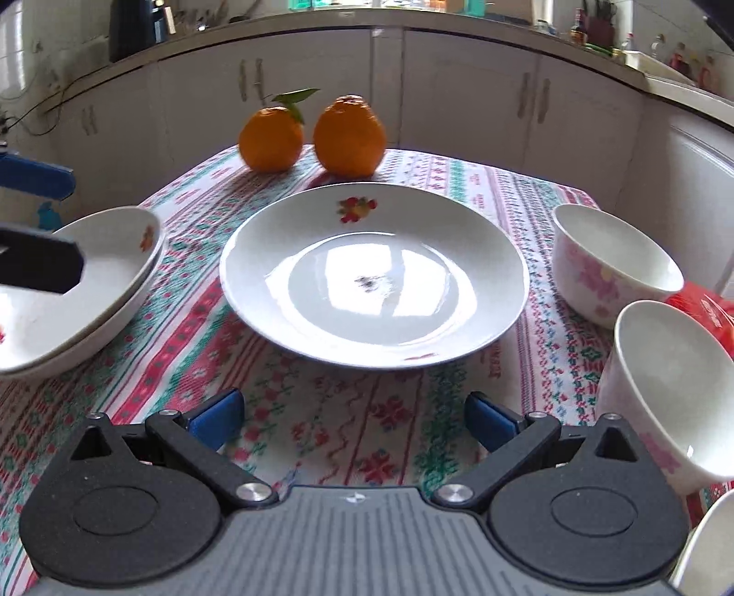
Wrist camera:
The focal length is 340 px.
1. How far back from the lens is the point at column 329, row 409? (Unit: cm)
approx. 15.4 centimeters
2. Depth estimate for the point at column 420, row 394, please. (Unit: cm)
approx. 16.1 centimeters
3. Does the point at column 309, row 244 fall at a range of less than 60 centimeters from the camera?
yes
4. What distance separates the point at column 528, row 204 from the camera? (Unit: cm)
approx. 33.9 centimeters
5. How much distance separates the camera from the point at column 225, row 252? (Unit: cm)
approx. 19.0 centimeters
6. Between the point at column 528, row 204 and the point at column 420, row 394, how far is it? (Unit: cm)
approx. 29.3 centimeters
